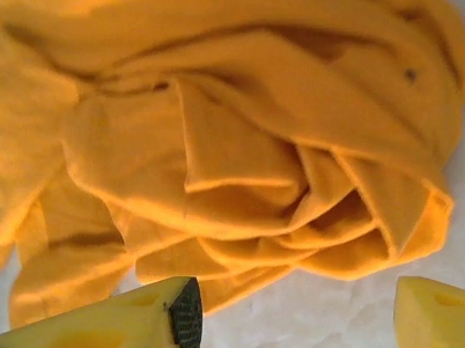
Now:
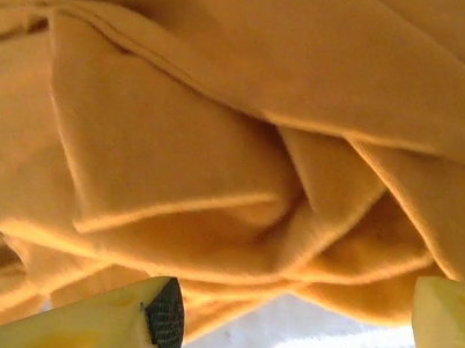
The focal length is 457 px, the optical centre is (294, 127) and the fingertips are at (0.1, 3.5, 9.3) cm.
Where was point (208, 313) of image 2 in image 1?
[239, 286]
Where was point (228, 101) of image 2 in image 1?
[276, 132]
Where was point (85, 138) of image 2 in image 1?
[197, 141]
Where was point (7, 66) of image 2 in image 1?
[140, 108]
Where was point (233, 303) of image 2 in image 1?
[256, 276]
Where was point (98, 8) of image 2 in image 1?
[202, 77]
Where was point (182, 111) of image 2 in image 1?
[246, 135]
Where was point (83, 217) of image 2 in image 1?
[191, 182]
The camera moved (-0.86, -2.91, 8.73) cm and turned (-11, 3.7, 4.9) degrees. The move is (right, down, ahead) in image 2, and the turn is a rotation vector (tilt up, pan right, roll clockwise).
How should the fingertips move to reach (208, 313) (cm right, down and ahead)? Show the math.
In image 1: (239, 286)
Lens distortion: small
With the camera's turn undone = (239, 286) rotated by (11, -3.7, -4.9) degrees = (222, 199)
Parallax in y = 199 - 313 = -114 px
Pixels from centre = 199 - 127 = 72 px
Depth = (focal length × move down - pixels from centre × move ahead) / parallax = (457 × (-2.91) - 72 × 8.73) / (-114) = (-1329.87 - 628.56) / (-114) = -1958.43 / (-114) = 17.2 cm
Right of the camera = (x - centre x) × depth / focal length = (208 - 294) × 17.2 / 457 = -3.2 cm
Down from the camera = (y - centre y) × depth / focal length = (313 - 127) × 17.2 / 457 = 7.0 cm
From the fingertips = (right, down, depth) - fingertips = (-3.2, 7.0, 17.2) - (0.1, 3.5, 9.3) = (-3.3, 3.5, 7.9) cm
If I closed now, would that point be between the fingertips? no
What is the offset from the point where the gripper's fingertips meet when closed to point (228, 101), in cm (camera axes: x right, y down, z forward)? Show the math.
In image 1: (276, 132)
Lens distortion: small
With the camera's turn undone = (276, 132) rotated by (11, -3.7, -4.9) degrees = (242, 46)
Parallax in y = 46 - 101 = -55 px
Pixels from centre = 46 - 127 = -81 px
Depth = (focal length × move down - pixels from centre × move ahead) / parallax = (457 × (-2.91) - (-81) × 8.73) / (-55) = (-1329.87 - (-707.13)) / (-55) = -622.74 / (-55) = 11.3 cm
Right of the camera = (x - centre x) × depth / focal length = (228 - 294) × 11.3 / 457 = -1.6 cm
Down from the camera = (y - centre y) × depth / focal length = (101 - 127) × 11.3 / 457 = -0.6 cm
From the fingertips = (right, down, depth) - fingertips = (-1.6, -0.6, 11.3) - (0.1, 3.5, 9.3) = (-1.7, -4.1, 2.0) cm
If I closed now, would that point be between the fingertips? no
